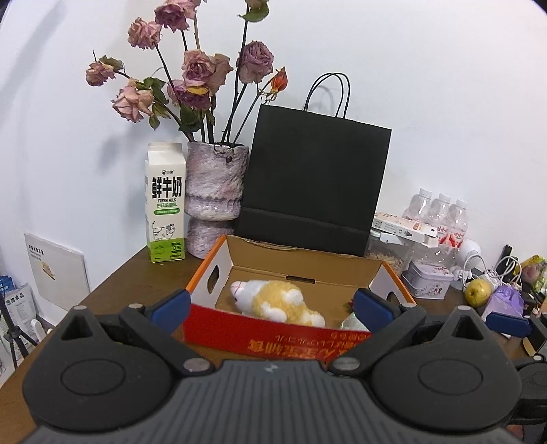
**How much distance separates the camera from the spot at (95, 115), in cm?**
53.9cm

**Find the real distance, not the image one, between the open red-and-orange cardboard box near (218, 328) and the spot at (309, 153). Give it in cm.**
32.7cm

**The open red-and-orange cardboard box near (218, 328) is how far from the camera, in cm?**
27.8cm

**Which would the camera see as farther away: the spot at (484, 226) or the spot at (309, 153)?**
the spot at (484, 226)

**What distance separates the spot at (373, 259) from the spot at (95, 115), in cm?**
79.9cm

**Find the depth of the spot at (313, 257). Give it in cm.**
48.1cm

**Compute the norm of the vector from the spot at (313, 257) to the spot at (435, 90). Give it in cm.**
50.3cm

**Depth to the spot at (186, 31), please. Give it in cm.**
46.0cm

